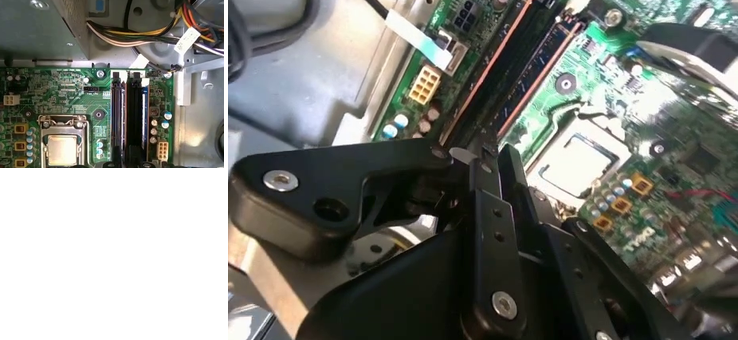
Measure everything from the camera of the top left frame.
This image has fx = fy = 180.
the spot at (200,26) depth (from camera):
179 millimeters
range to the spot at (184,38):
174 millimeters
nearer of the spot at (136,101) and the spot at (175,82):
The spot at (136,101)
the spot at (182,119) distance to camera:
215 millimeters
the spot at (50,127) depth from viewpoint:
189 millimeters
